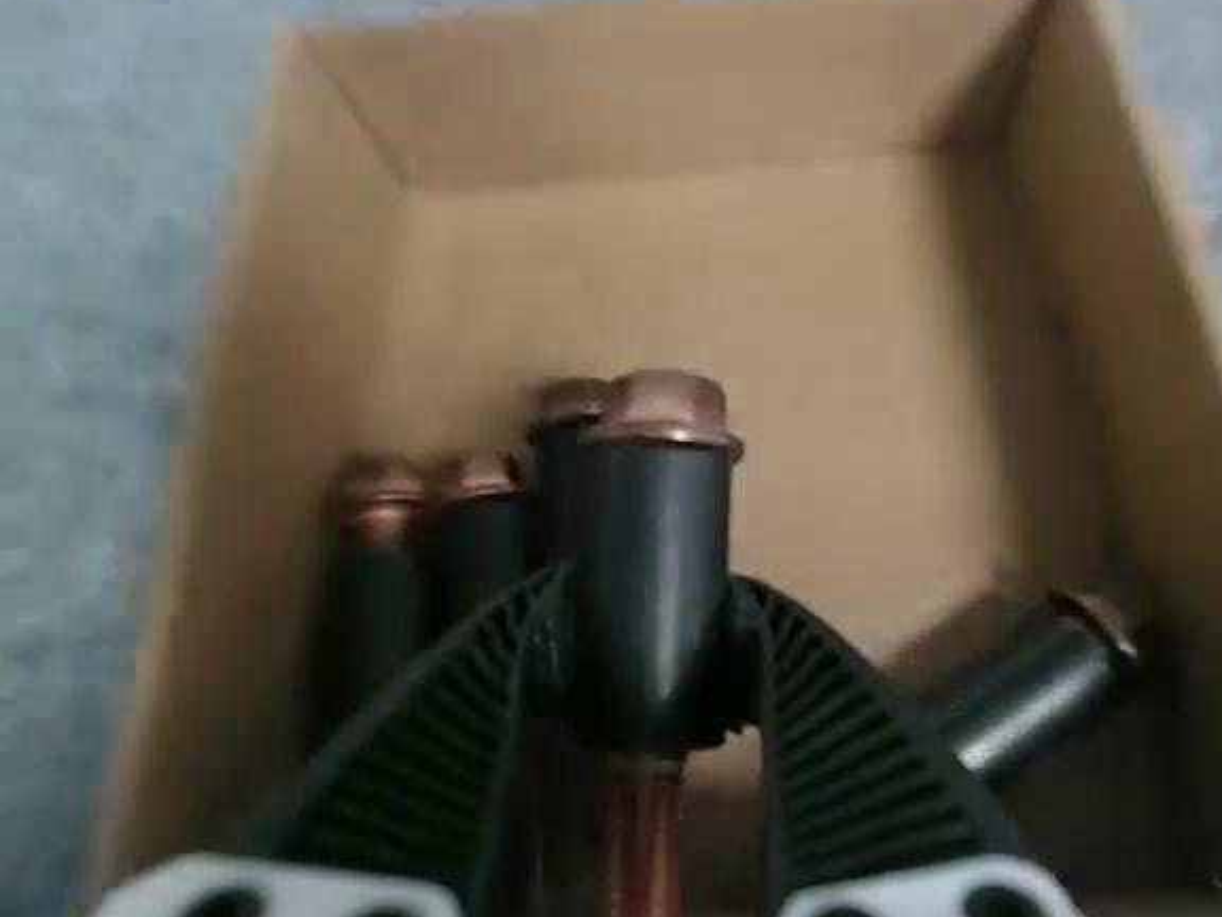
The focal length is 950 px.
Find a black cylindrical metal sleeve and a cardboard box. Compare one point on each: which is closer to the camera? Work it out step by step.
Black cylindrical metal sleeve: pixel (658, 523), depth ≈ 11.7 cm
Cardboard box: pixel (879, 200), depth ≈ 21.7 cm
Comparison: 11.7 < 21.7
Closer to the camera: black cylindrical metal sleeve
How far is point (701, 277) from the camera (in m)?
0.211
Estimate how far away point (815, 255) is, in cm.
21.2
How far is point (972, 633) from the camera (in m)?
0.172
